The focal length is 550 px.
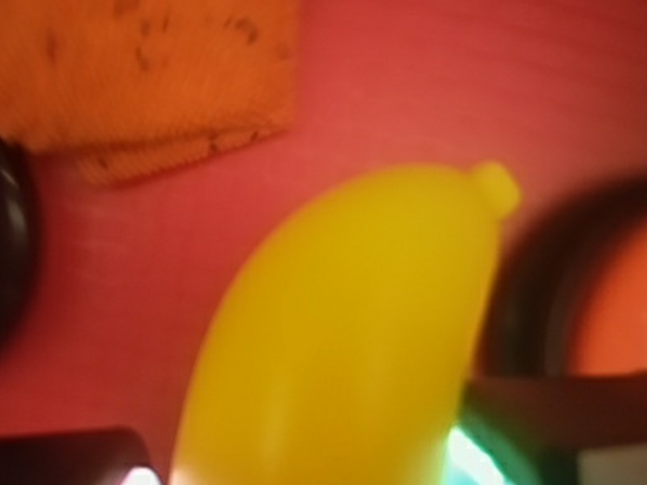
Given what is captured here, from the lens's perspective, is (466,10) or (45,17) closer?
(45,17)

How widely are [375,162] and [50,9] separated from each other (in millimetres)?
77

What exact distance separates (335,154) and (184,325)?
0.06 meters

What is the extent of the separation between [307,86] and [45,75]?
0.06 metres

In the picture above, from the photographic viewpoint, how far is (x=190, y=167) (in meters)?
0.13

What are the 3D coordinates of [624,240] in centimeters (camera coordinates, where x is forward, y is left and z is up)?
(10.8, -6.0, 0.1)

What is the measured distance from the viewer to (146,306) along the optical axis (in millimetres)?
132

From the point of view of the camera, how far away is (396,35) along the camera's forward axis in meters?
0.13

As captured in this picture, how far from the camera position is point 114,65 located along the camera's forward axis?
10.4 cm

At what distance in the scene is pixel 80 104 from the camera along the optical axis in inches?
4.12

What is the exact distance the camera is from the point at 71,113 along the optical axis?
0.10m

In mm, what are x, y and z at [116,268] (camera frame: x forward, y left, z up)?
(132, 51, -6)

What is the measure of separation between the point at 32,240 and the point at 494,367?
4.53 inches

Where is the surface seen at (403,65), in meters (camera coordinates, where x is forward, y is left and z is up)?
(0.134, -0.019, 0.043)

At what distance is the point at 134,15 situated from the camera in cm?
10.4

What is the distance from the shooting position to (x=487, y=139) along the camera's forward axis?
0.14 meters

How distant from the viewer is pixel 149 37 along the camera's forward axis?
10.6 cm

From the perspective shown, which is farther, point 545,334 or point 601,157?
point 601,157

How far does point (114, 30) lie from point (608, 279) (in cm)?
10.6

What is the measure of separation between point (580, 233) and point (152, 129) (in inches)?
3.71

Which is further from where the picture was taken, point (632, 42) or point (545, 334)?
point (632, 42)
